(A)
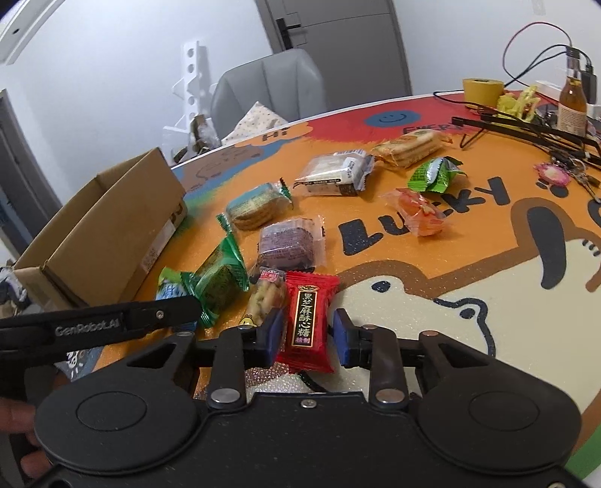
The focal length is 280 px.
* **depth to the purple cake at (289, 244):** 21.0 cm
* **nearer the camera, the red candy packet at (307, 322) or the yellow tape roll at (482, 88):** the red candy packet
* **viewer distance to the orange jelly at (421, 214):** 19.3 cm
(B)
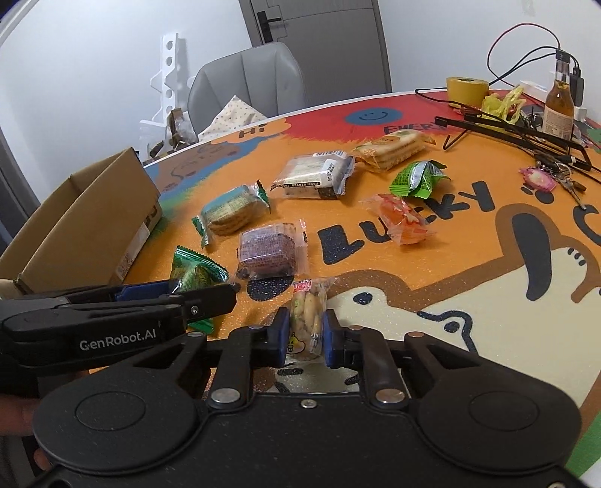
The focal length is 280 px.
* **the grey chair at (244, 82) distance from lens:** 96.4 cm
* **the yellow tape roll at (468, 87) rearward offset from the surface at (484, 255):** 18.1 cm
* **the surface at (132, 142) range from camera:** 179.8 cm
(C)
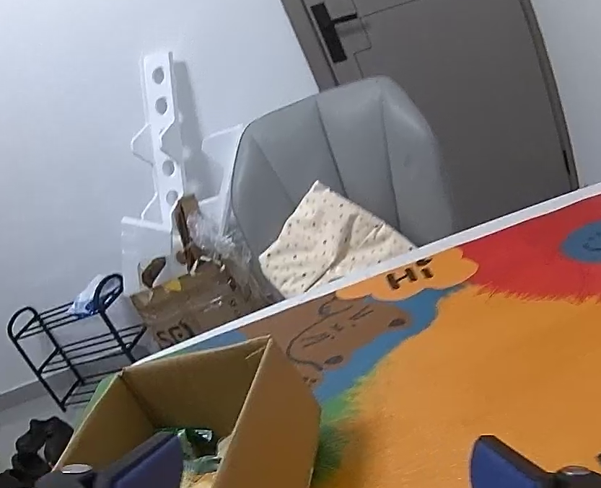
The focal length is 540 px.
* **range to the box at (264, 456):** 31.4 cm
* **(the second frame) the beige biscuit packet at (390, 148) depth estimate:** 27.8 cm
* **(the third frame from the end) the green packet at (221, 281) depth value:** 19.9 cm
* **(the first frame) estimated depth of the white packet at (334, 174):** 26.9 cm
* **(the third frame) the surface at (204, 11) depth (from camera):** 190.4 cm
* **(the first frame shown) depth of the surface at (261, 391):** 15.2 cm
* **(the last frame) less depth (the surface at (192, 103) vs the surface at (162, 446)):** the surface at (162, 446)
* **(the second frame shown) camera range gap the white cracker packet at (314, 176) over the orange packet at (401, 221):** 6.8 cm
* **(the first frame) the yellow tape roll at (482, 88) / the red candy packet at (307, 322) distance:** 48.3 cm
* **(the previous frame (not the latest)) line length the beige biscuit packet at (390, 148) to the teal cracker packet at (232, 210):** 17.7 cm
